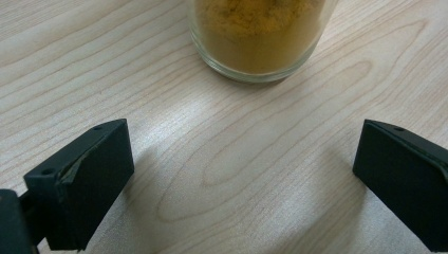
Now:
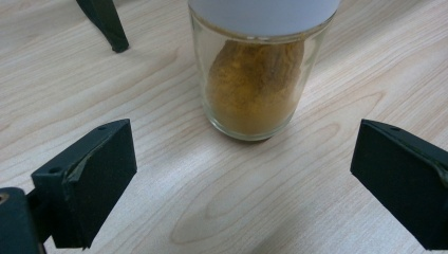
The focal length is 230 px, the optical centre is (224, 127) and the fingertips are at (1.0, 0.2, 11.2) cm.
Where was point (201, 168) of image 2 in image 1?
[193, 122]
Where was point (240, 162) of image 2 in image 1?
[245, 112]
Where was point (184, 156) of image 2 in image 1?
[170, 107]
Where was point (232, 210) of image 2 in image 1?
[238, 174]
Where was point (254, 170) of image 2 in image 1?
[264, 122]
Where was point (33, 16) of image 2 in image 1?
out of view
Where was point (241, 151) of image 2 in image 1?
[246, 99]
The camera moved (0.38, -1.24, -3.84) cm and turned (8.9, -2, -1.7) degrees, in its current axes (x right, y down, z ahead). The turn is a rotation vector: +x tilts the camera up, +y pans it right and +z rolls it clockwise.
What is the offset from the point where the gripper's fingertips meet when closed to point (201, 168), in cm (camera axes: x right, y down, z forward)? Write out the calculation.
In image 1: (193, 122)
Lens distortion: small
With the camera's turn undone = (193, 122) rotated by (-8.9, 2, 1.7) degrees = (201, 157)
Parallax in y = 157 - 168 = -11 px
Pixels from centre = 157 - 127 = 30 px
Depth = (focal length · move down - pixels from centre · move ahead) / parallax = (230 · (-1.24) - 30 · (-3.84)) / (-11) = (-285.2 - (-115.2)) / (-11) = -170 / (-11) = 15.5 cm
Right of the camera = (x - centre x) · depth / focal length = (201 - 224) · 15.5 / 230 = -1.6 cm
Down from the camera = (y - centre y) · depth / focal length = (168 - 127) · 15.5 / 230 = 2.8 cm
Offset = (right, down, depth) - fingertips = (-1.6, 2.8, 15.5) - (1.0, 0.2, 11.2) = (-2.6, 2.6, 4.3) cm
Between the fingers? no
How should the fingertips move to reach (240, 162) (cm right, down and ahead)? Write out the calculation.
In image 1: (245, 112)
Lens distortion: small
With the camera's turn undone = (245, 112) rotated by (-8.9, 2, 1.7) degrees = (253, 149)
Parallax in x = 253 - 240 = 13 px
Pixels from centre = 253 - 224 = 29 px
Depth = (focal length · move right - pixels from centre · move ahead) / parallax = (230 · 0.38 - 29 · (-3.84)) / 13 = (87.4 - (-111.36)) / 13 = 198.76 / 13 = 15.3 cm
Right of the camera = (x - centre x) · depth / focal length = (240 - 224) · 15.3 / 230 = 1.1 cm
Down from the camera = (y - centre y) · depth / focal length = (162 - 127) · 15.3 / 230 = 2.3 cm
Offset = (right, down, depth) - fingertips = (1.1, 2.3, 15.3) - (1.0, 0.2, 11.2) = (0.1, 2.1, 4.1) cm
Between the fingers? no
